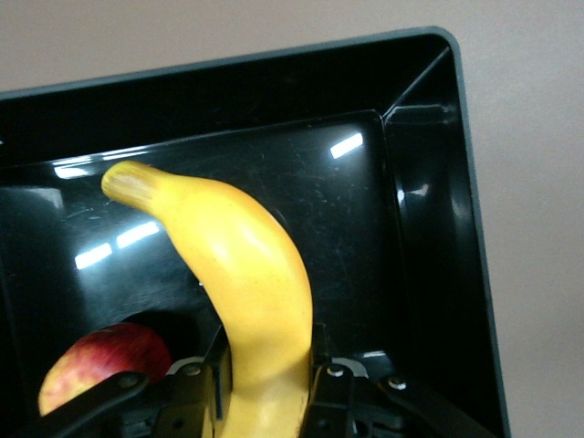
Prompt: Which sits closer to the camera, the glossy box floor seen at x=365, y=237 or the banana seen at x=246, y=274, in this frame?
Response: the banana

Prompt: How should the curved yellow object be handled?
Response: It should be gripped gently around its middle to avoid bruising or damaging it.

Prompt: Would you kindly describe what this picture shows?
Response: The picture shows a yellow banana between the black fingers of a gripper, with a red and yellow apple nearby in a glossy black tray.

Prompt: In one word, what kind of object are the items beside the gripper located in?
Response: Tray.

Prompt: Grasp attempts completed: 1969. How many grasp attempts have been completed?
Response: A total of 1969 grasp attempts have been completed.

